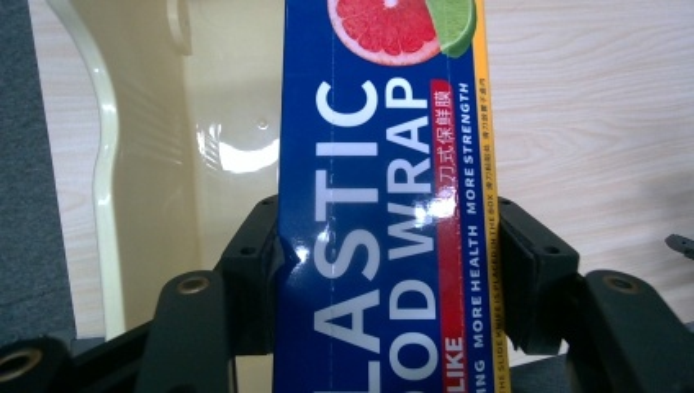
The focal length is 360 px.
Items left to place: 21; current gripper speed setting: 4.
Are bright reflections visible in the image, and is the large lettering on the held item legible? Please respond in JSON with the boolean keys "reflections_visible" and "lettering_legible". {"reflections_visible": true, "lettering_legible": true}
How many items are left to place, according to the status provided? 21 items
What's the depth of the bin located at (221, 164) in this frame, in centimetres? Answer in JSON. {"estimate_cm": 34.2}
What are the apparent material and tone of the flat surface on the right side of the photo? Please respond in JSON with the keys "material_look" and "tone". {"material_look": "wood grain", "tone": "light"}
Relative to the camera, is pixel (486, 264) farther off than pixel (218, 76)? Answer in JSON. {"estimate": false}
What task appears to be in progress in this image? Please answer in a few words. Gripping a box of plastic food wrap
